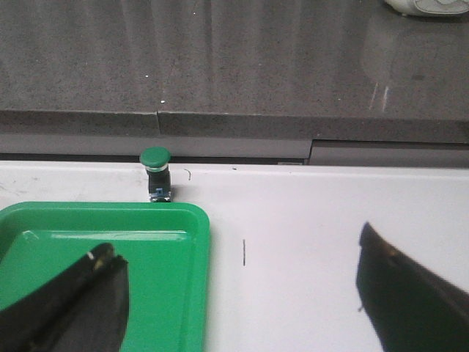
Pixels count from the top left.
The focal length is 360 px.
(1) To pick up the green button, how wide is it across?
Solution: 3.7 cm
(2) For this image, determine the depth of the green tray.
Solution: 45.1 cm
